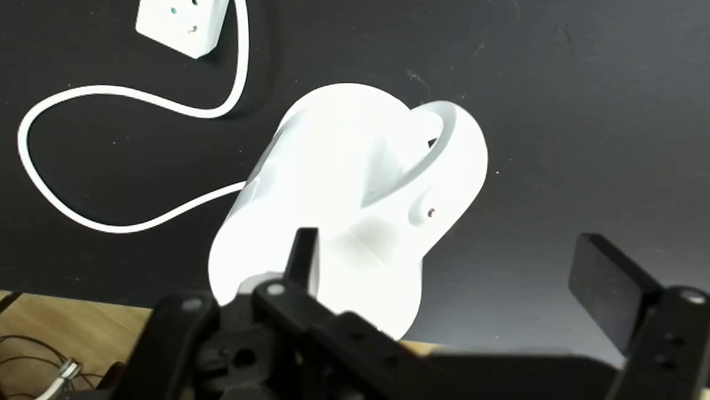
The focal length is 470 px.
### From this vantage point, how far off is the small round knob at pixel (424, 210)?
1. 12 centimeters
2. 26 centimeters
2. 26 centimeters

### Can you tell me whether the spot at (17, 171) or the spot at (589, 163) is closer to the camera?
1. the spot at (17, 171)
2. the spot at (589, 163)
2. the spot at (589, 163)

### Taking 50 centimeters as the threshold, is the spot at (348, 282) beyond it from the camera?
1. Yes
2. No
2. No

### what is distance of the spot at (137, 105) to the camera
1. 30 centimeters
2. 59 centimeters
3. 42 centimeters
3. 42 centimeters

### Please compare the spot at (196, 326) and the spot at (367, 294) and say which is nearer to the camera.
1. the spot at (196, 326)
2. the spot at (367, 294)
1. the spot at (196, 326)

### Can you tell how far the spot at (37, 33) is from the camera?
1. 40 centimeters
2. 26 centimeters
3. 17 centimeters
1. 40 centimeters

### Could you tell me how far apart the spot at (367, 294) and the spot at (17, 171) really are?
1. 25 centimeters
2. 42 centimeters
2. 42 centimeters

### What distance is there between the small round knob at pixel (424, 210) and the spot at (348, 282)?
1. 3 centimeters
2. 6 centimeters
2. 6 centimeters

